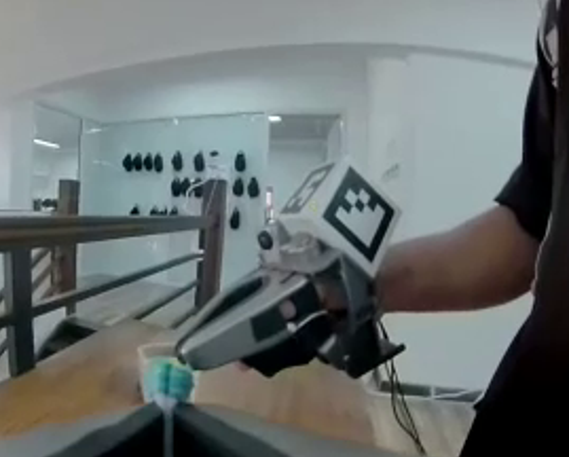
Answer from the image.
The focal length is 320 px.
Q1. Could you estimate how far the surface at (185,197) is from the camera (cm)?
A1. 427.2 cm.

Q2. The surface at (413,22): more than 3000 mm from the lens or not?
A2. No.

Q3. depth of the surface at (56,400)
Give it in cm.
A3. 37.9 cm.

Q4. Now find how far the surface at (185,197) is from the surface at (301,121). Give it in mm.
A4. 1955 mm.

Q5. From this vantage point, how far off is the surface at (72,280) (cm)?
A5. 246.3 cm.

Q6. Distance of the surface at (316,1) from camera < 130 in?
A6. Yes.

